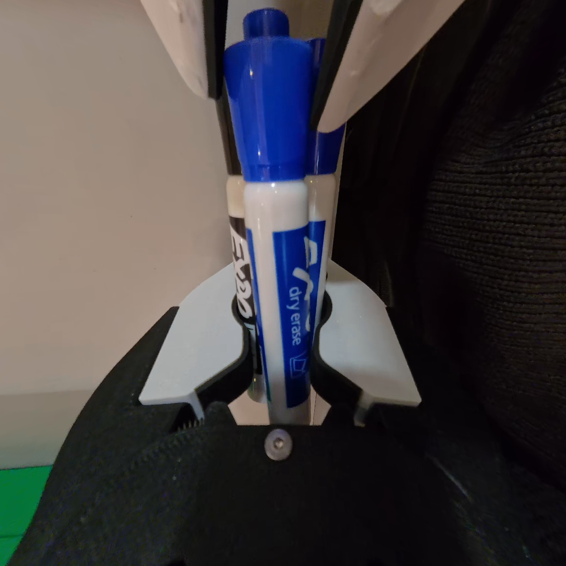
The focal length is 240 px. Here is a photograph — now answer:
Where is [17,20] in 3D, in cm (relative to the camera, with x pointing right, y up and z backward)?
(-11.0, 10.8, -9.8)

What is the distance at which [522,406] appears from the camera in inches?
6.25

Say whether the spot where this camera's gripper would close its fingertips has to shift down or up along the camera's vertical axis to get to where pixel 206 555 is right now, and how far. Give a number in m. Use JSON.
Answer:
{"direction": "down", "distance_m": 0.052}

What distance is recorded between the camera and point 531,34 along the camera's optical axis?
4.67 inches

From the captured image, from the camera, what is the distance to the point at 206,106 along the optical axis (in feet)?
0.380

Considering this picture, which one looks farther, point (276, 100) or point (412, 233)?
point (412, 233)

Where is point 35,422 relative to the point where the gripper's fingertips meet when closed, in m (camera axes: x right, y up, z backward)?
(-0.201, -0.123, -0.050)

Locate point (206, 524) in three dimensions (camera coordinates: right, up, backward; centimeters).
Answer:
(-1.3, -4.1, -4.0)

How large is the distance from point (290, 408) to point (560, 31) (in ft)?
0.672

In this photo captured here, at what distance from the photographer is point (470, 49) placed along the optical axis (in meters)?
0.142

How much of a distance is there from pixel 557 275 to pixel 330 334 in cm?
13.5

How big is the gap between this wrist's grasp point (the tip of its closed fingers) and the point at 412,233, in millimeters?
109

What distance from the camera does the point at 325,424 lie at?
0.057m

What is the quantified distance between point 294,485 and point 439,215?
0.173 metres

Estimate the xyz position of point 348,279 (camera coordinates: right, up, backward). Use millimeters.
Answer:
(30, 2, -110)

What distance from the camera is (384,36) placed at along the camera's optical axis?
0.036 meters

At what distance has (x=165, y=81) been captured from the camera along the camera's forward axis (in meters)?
0.111

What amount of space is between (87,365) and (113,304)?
6.0cm

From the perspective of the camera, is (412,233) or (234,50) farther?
(412,233)

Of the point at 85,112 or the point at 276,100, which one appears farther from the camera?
the point at 85,112

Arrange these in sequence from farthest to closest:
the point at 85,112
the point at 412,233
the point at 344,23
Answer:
1. the point at 412,233
2. the point at 85,112
3. the point at 344,23

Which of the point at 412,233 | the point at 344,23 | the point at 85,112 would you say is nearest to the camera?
the point at 344,23

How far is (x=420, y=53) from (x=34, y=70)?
212 mm

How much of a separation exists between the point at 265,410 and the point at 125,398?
0.566 ft

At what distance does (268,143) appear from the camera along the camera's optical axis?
48 millimetres

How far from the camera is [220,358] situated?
7.3 centimetres

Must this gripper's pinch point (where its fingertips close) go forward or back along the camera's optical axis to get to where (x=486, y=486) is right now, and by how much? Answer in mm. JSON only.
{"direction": "back", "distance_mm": 97}
